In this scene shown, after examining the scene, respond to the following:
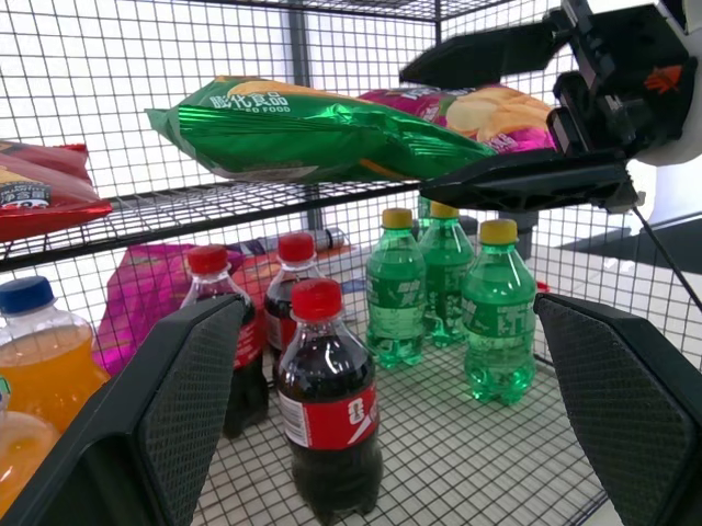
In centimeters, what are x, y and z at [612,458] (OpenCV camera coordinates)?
(4.6, 3.4, 7.5)

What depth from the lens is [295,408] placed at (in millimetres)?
250

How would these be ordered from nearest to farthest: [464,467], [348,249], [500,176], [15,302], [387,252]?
[500,176] < [15,302] < [464,467] < [387,252] < [348,249]

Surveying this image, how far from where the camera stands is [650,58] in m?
0.15

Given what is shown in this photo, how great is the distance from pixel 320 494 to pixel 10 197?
0.23m

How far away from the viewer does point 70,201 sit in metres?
0.15

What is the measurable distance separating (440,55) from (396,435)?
11.09 inches

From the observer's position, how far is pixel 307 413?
0.25 meters

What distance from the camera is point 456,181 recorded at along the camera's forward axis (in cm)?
16.2

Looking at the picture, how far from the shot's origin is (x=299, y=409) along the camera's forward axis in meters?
0.25

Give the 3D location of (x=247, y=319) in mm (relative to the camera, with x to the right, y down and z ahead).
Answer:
(-80, 40, 335)

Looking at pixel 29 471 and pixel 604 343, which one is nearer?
pixel 604 343

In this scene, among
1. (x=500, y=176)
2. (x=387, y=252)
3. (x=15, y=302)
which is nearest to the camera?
(x=500, y=176)

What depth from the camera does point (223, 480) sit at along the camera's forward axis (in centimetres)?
31.8

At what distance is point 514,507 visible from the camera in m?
0.28

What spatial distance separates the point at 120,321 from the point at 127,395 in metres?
0.43

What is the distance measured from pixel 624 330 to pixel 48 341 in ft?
1.02

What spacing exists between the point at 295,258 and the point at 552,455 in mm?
245

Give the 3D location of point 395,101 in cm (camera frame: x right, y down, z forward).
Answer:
(3.6, -13.0, 33.3)

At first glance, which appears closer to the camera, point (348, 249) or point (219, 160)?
point (219, 160)

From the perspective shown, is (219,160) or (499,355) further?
(499,355)

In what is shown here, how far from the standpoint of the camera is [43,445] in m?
0.19

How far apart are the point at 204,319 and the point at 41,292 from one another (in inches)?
9.90
